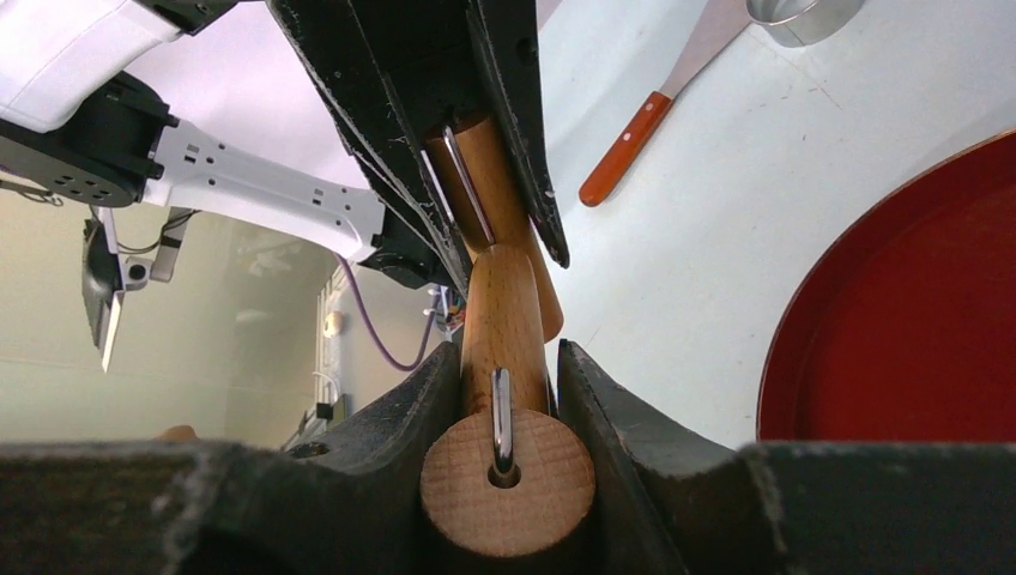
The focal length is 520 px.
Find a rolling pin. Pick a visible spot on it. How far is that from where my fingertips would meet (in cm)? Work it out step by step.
Where the fingertips would meet: at (510, 349), depth ~ 14.9 cm
Rolling pin: at (477, 138), depth ~ 17.2 cm
Ahead = object depth - fingertip depth = 17.2 - 14.9 = 2.3 cm
Right of the fingertips ~ -1.1 cm
Down from the fingertips ~ -6.8 cm
Distance = sqrt(ahead**2 + right**2 + down**2) = sqrt(2.3**2 + (-1.1)**2 + (-6.8)**2) = 7.3 cm
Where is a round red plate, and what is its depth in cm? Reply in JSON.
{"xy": [890, 365], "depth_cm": 27.3}
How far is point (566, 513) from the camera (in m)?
0.084
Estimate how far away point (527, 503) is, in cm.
8.5
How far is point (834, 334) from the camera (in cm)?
29.7
